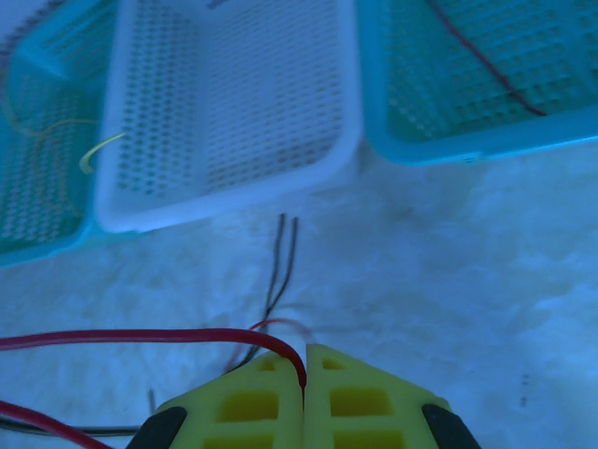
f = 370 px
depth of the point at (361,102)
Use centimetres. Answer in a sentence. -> The point at (361,102) sits 22.8 cm from the camera.
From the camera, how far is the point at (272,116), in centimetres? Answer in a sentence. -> The point at (272,116) has a depth from the camera of 39.2 cm.
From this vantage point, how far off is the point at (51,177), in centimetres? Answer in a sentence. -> In this image, the depth of the point at (51,177) is roughly 54.5 cm.
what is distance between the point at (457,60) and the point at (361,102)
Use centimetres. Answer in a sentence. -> The direct distance between the point at (457,60) and the point at (361,102) works out to 14.0 cm.
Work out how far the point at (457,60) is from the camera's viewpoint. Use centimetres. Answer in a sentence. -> The z-distance from the camera to the point at (457,60) is 30.8 cm.
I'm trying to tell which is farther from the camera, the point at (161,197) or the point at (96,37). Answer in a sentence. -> For the point at (161,197) versus the point at (96,37), the deeper object is the point at (96,37).
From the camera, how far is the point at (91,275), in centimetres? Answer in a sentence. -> Measured from the camera, the point at (91,275) is 50.2 cm away.
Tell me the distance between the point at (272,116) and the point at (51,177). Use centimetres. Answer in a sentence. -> The distance of the point at (272,116) from the point at (51,177) is about 37.8 cm.
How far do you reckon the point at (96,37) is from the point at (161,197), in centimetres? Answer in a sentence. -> The Euclidean distance from the point at (96,37) to the point at (161,197) measures 31.4 cm.
